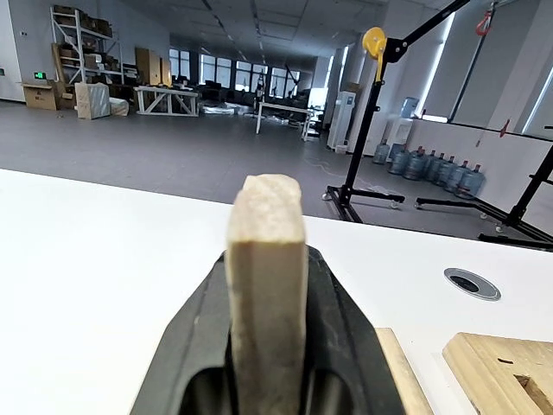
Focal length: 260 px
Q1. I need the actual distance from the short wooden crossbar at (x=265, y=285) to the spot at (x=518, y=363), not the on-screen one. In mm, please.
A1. They're about 208 mm apart.

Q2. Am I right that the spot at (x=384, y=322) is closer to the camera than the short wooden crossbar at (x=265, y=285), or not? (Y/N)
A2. N

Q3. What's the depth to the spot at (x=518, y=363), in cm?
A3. I'd say 17 cm.

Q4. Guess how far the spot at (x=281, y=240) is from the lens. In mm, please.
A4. 62 mm from the camera.

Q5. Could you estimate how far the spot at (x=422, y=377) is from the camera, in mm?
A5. Somewhere near 185 mm.

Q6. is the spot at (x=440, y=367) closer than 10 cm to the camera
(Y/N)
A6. N

